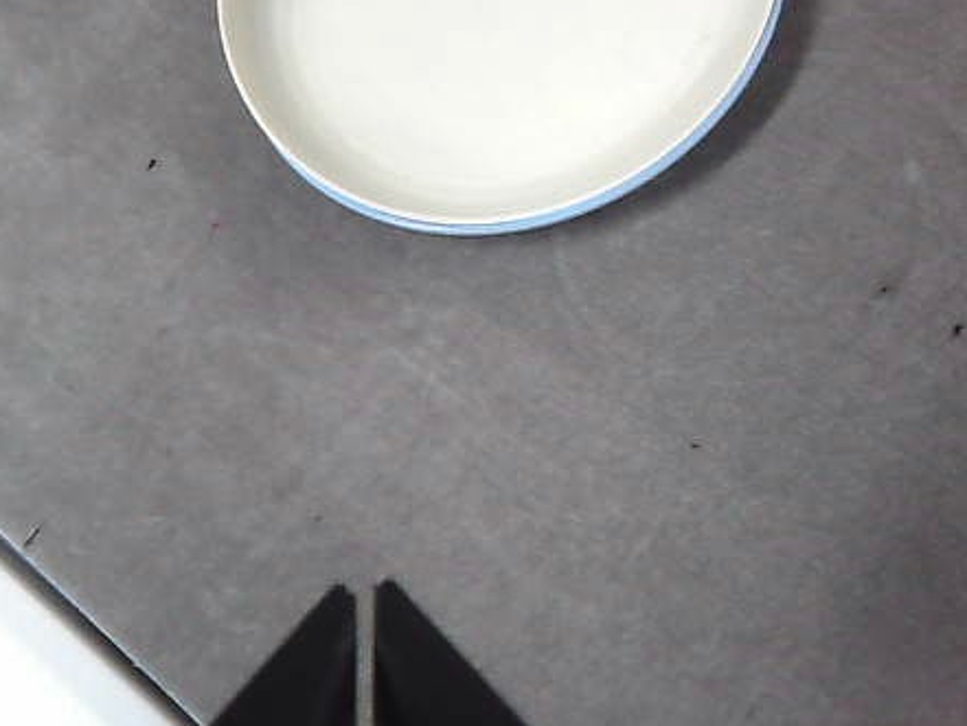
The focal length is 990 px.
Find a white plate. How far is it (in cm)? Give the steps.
Position in the image: (501, 23)
Opposite edges: (222, 46), (768, 46)
Size in pixels = 768 - 222 = 546 px
Real size ≈ 19.6 cm
Distance from the camera = focal length × real size / size in pixels = 990 × 19.6 / 546 = 35.5 cm
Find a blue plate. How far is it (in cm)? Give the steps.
Position in the image: (751, 64)
Opposite edges: (222, 46), (768, 46)
Size in pixels = 768 - 222 = 546 px
Real size ≈ 19.6 cm
Distance from the camera = focal length × real size / size in pixels = 990 × 19.6 / 546 = 35.5 cm
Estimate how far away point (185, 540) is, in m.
0.36
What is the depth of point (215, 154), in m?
0.40
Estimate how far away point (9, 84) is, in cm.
43.8
